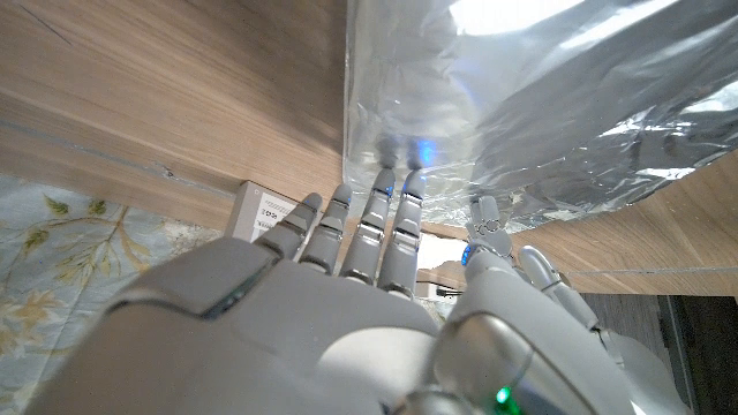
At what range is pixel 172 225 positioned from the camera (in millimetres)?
512

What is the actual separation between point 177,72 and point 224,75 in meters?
0.031

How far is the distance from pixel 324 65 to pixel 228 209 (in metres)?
0.337

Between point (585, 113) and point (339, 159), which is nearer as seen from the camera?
point (585, 113)

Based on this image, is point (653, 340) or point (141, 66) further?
point (653, 340)

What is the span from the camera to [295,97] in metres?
0.162

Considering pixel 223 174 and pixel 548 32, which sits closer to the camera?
pixel 548 32

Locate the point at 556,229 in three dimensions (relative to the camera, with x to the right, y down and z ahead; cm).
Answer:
(20.6, 1.4, 28.9)

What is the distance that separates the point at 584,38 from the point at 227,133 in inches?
9.04

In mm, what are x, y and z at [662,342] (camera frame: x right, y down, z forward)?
(1433, 579, 1272)

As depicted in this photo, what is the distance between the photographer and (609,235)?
28.4cm

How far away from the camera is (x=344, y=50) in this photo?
5.00 inches

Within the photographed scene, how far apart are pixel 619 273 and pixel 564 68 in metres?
0.463

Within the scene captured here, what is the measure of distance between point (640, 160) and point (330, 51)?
0.610ft

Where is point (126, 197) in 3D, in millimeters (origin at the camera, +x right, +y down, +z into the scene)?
(-410, -29, 425)

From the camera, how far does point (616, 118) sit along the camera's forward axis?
0.421 feet

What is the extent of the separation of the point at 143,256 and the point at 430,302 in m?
0.752

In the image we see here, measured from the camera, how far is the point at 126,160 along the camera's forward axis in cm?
29.0

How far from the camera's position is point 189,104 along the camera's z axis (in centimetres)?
18.3

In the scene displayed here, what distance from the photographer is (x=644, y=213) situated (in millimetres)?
229

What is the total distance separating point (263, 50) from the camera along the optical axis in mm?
134

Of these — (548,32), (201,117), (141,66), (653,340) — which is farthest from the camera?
(653,340)

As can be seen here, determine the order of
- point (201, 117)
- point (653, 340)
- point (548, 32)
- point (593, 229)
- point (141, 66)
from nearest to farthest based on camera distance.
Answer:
1. point (548, 32)
2. point (141, 66)
3. point (201, 117)
4. point (593, 229)
5. point (653, 340)
